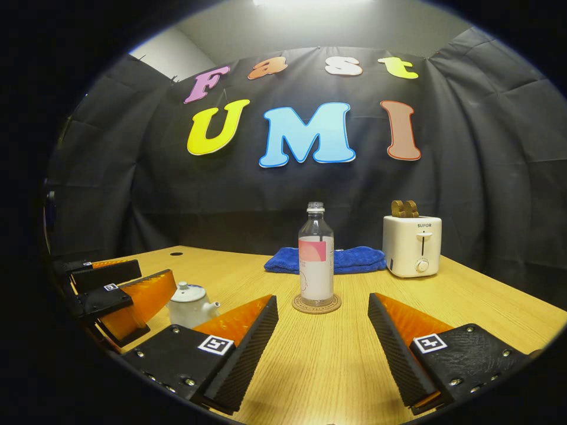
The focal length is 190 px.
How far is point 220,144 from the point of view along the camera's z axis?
77.4 cm

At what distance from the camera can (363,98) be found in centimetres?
58.7

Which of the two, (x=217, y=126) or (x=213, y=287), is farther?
(x=217, y=126)

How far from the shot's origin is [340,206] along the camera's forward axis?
62.9cm

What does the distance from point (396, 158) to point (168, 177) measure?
108.0 cm

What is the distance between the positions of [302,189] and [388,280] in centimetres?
44.6

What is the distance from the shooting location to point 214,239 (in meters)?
0.796

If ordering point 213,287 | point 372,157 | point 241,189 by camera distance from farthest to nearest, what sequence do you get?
point 241,189 → point 372,157 → point 213,287

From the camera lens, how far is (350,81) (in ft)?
1.980

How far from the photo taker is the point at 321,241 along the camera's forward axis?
0.272m

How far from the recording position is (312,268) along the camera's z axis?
0.901ft

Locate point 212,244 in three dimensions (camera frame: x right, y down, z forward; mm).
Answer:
(-328, 156, 801)

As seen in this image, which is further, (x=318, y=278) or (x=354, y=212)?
(x=354, y=212)

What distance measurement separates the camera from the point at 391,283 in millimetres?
342

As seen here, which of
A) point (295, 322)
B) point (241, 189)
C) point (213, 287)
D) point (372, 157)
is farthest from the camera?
point (241, 189)

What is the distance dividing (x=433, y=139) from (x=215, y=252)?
103.9cm

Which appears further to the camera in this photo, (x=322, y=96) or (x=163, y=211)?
(x=163, y=211)

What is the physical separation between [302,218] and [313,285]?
41.0 centimetres

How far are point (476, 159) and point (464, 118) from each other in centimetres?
21.8

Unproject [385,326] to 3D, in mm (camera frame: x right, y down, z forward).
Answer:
(58, 81, 83)

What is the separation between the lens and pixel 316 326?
0.744ft

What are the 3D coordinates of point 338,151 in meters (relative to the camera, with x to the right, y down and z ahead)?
(0.189, -0.248, 0.620)

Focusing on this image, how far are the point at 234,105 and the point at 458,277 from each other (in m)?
1.134
